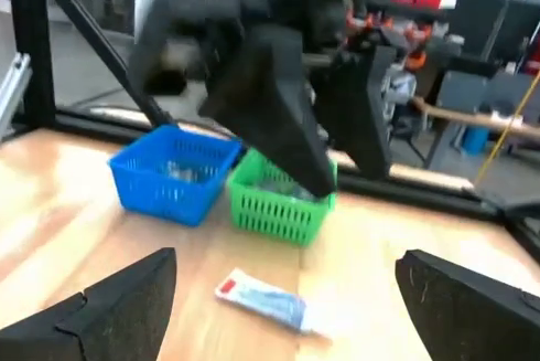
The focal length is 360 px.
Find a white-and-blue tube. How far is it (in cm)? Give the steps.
Pixel: (262, 303)
Edge pixels: (223, 281), (333, 328)
Size in pixels = √((333 − 223)² + (328 − 281)²) = 120 px
Actual size ≈ 10.1 cm
Distance from the camera = focal length × actual size ÷ size in pixels = 360 × 10.1 ÷ 120 = 30.3 cm
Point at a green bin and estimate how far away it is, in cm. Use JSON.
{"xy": [281, 204], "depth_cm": 37.0}
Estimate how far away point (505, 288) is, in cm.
7.7
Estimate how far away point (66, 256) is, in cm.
31.5
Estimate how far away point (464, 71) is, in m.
1.729
